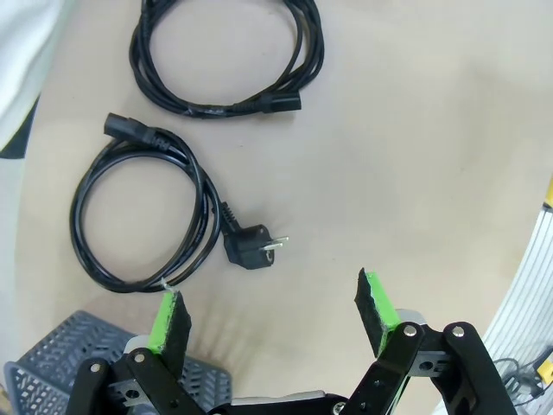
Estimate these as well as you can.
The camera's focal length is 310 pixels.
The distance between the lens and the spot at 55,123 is 0.25 m.
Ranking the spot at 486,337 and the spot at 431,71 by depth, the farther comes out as the spot at 486,337.
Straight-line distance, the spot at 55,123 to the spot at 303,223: 0.27 m.
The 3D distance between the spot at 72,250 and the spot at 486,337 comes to 0.73 m.
